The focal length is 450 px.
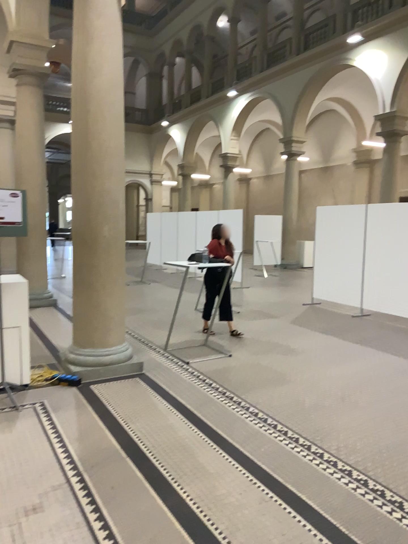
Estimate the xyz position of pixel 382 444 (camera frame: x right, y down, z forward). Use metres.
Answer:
(1.27, 1.26, 3.22)

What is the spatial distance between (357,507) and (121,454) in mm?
1490

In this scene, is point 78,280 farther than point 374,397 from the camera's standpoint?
Yes

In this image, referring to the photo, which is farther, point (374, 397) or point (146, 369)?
point (146, 369)

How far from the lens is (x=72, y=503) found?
98.1 inches

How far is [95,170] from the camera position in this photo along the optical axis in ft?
14.5

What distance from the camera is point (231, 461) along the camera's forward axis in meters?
2.97

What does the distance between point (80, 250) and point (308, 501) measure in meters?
3.05

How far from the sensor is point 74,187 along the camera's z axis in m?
4.46

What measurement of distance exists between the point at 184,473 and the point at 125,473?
37 centimetres

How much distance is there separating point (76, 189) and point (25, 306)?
1.22 m

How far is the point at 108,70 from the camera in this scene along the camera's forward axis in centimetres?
433

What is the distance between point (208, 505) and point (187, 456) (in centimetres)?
55

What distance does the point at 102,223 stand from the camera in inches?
177

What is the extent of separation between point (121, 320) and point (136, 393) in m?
0.87

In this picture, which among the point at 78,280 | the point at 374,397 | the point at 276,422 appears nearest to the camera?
the point at 276,422

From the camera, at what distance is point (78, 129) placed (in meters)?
4.42

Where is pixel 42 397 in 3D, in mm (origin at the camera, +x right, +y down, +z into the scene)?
(-1407, 1151, 3973)

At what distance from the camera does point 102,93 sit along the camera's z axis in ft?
14.3

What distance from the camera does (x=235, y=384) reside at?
14.4 ft

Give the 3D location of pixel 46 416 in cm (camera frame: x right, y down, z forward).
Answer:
(-124, 119, 359)

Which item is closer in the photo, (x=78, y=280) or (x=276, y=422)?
(x=276, y=422)

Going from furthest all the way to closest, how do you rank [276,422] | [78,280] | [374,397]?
[78,280] → [374,397] → [276,422]
